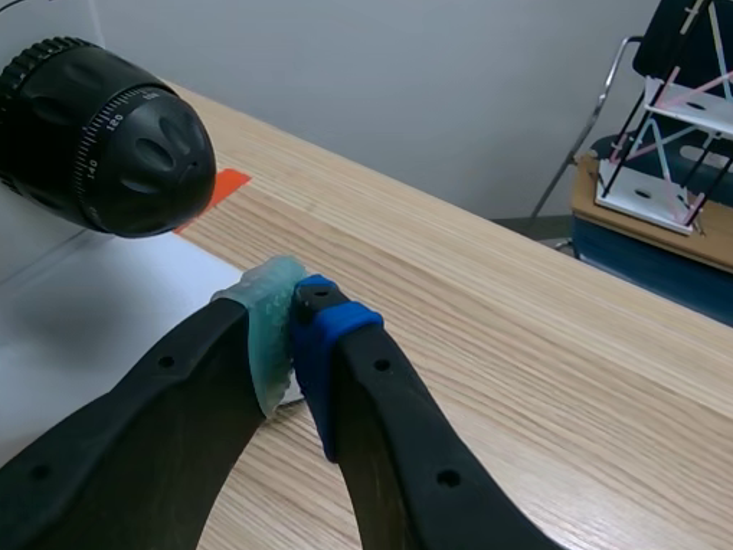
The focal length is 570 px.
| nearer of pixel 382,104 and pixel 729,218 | pixel 729,218 |
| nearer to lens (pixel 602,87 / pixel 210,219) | pixel 210,219 |
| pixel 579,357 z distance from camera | 311mm |
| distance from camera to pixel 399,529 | 65mm |
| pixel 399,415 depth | 77mm |
